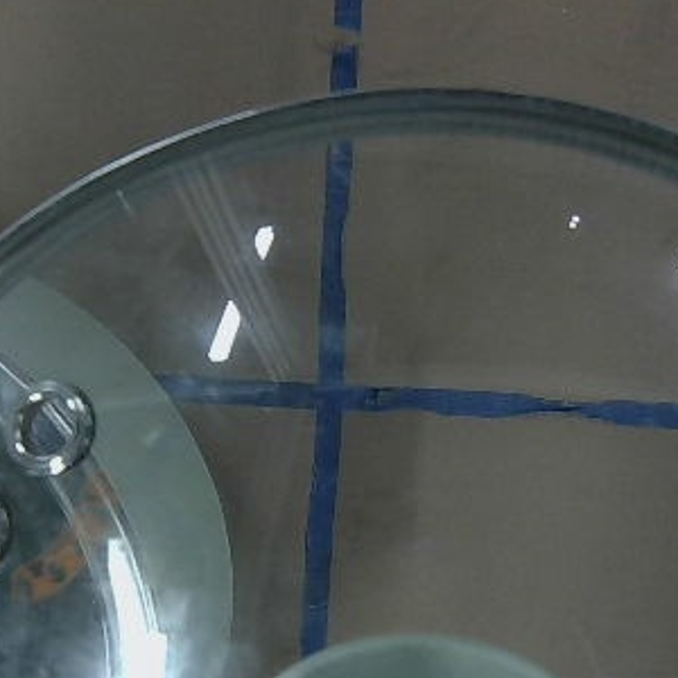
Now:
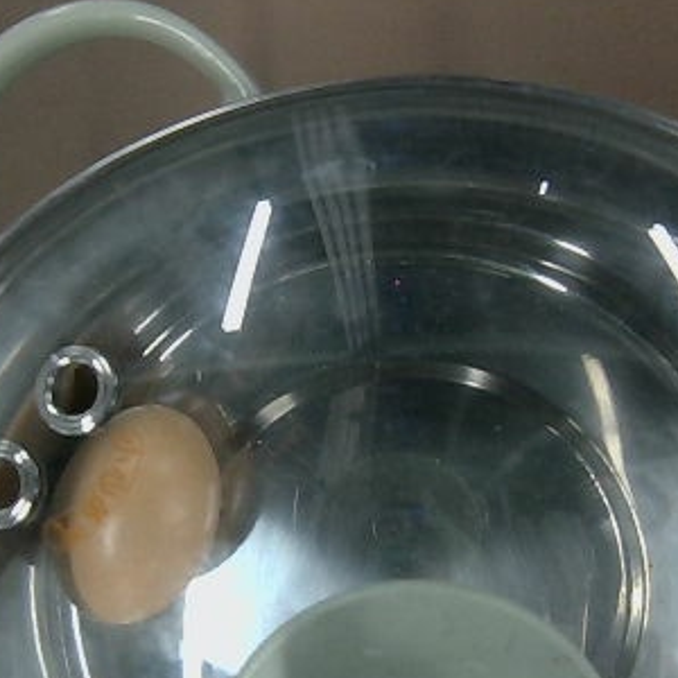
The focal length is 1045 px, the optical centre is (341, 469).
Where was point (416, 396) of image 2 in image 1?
out of view
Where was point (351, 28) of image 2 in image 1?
out of view
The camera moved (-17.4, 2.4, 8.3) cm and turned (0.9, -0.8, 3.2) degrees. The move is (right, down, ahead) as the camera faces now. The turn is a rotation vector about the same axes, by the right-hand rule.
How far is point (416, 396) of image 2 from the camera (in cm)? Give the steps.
Same point in image 1: out of view, so can't triangulate
Depth by eye ≈ 27.5 cm
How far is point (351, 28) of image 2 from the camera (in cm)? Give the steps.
Same point in image 1: out of view, so can't triangulate
Depth by eye ≈ 31.3 cm
